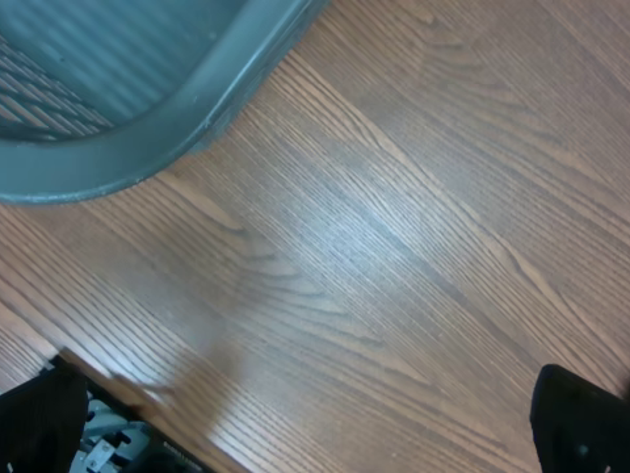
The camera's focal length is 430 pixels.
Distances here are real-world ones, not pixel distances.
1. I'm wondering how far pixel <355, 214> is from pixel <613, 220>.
~28.5 centimetres
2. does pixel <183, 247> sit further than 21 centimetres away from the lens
yes
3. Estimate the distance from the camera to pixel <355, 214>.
42.6 centimetres.
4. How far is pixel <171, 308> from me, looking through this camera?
Depth: 40.7 centimetres.
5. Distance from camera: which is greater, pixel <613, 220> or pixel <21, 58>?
It's pixel <613, 220>.
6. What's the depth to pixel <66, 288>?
Somewhere near 39.3 centimetres.
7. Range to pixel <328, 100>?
Approximately 41.7 centimetres.
